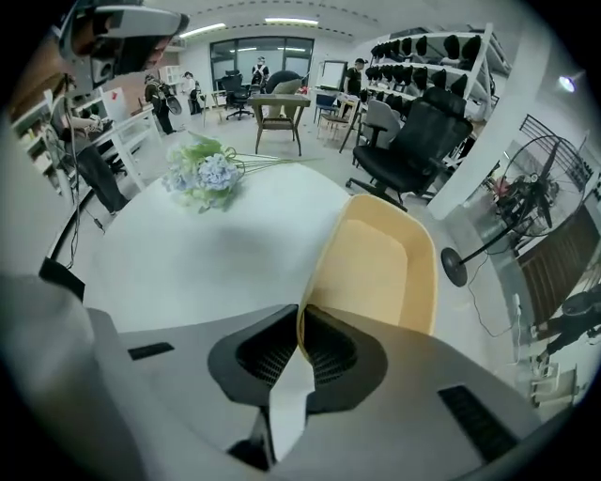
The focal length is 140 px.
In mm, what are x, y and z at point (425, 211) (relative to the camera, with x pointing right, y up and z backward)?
(1536, 321, -1427)

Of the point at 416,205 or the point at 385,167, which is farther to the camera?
the point at 416,205

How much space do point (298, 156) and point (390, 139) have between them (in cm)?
111.5

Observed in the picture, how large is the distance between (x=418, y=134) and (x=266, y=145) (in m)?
1.870

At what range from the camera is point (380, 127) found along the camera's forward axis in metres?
0.872

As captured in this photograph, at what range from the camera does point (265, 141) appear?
193.3 centimetres

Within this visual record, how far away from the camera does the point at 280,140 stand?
78.20 inches

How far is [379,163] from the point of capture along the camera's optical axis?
2.835ft

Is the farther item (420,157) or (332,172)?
(332,172)

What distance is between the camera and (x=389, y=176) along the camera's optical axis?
797 millimetres

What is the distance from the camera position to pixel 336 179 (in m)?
1.517

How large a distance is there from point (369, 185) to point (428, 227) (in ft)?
2.792

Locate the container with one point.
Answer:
(381, 272)

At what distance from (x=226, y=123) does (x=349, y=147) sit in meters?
2.803

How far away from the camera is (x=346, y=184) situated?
1458 millimetres

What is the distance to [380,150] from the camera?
1019mm

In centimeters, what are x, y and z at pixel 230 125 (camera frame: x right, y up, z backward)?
(-155.5, 246.5, -246.9)
